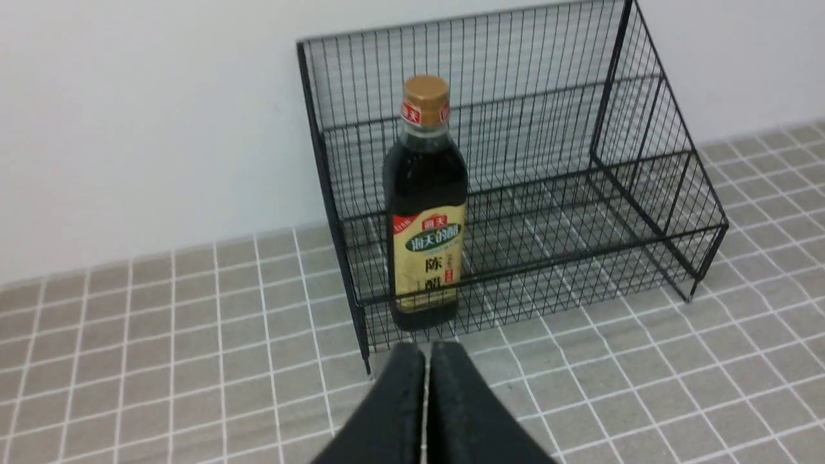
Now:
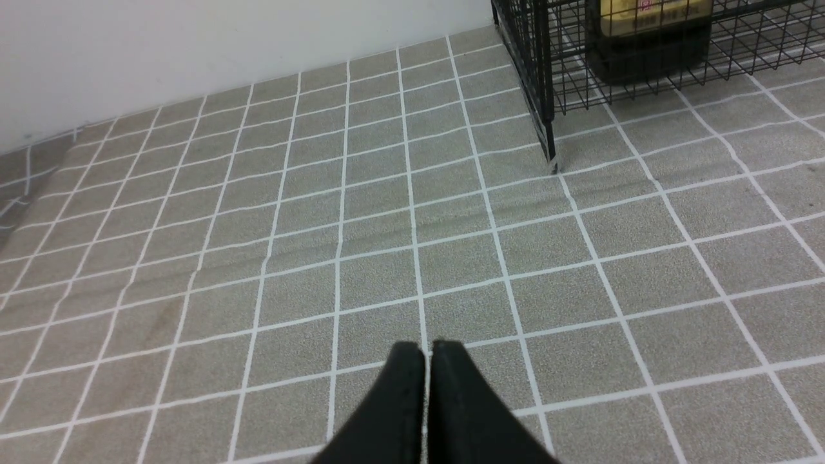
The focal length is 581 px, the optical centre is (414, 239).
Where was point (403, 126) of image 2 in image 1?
[264, 324]
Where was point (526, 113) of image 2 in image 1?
[352, 321]
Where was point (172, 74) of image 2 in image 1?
[57, 256]
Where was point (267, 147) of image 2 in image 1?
[153, 339]
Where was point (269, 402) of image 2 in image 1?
out of view
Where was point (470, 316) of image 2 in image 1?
out of view
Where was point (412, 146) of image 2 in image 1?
[273, 346]
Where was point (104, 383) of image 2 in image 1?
out of view
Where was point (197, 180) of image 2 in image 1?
[95, 372]
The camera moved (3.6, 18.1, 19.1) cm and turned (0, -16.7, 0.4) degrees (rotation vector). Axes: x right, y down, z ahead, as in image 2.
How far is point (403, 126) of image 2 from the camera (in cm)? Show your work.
Match in image 1: (264, 324)
Lens distortion: small
Corrected for the turn = (264, 324) rotated by (0, 16.7, -0.4) degrees = (437, 322)
Disparity in y = 322 - 126 = 196 px
Pixels from centre = 322 - 239 = 83 px
Depth = (focal length * move down - pixels from centre * move ahead) / disparity = (581 * 18.1 - 83 * 19.1) / 196 = (10516.1 - 1585.3) / 196 = 8930.8 / 196 = 45.6 cm
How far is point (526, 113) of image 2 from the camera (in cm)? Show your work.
Match in image 1: (352, 321)
Lens distortion: small
Corrected for the turn = (352, 321) rotated by (0, 16.7, -0.4) degrees = (523, 322)
Disparity in y = 322 - 113 = 209 px
Pixels from centre = 322 - 239 = 83 px
Depth = (focal length * move down - pixels from centre * move ahead) / disparity = (581 * 18.1 - 83 * 19.1) / 209 = (10516.1 - 1585.3) / 209 = 8930.8 / 209 = 42.7 cm
